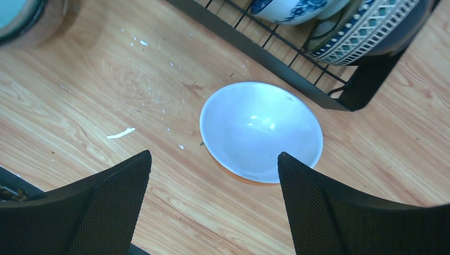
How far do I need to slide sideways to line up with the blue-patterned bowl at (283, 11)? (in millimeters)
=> 54 right
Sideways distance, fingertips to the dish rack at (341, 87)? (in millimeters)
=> 140 right
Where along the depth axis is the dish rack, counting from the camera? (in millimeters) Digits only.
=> 257
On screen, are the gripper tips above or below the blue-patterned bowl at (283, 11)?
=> below
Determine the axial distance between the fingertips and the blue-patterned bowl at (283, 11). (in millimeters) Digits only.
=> 104
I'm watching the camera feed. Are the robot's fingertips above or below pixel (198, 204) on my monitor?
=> above
